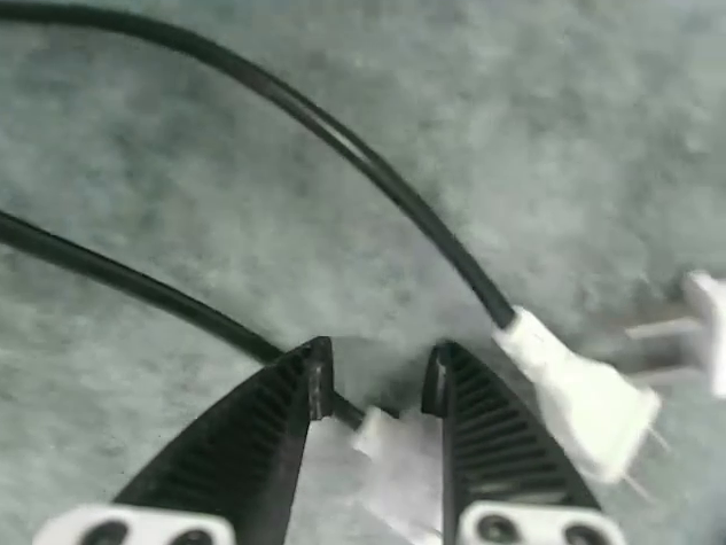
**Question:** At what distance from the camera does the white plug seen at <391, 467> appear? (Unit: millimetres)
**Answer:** Somewhere near 133 mm.

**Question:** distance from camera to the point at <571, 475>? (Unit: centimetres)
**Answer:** Roughly 8.3 cm.

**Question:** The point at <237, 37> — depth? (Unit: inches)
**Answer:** That's 3.6 in.

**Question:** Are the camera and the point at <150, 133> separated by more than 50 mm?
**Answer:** Yes

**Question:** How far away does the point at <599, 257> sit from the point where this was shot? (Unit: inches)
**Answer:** 4.2 in from the camera.

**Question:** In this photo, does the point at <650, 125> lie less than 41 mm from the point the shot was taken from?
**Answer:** No

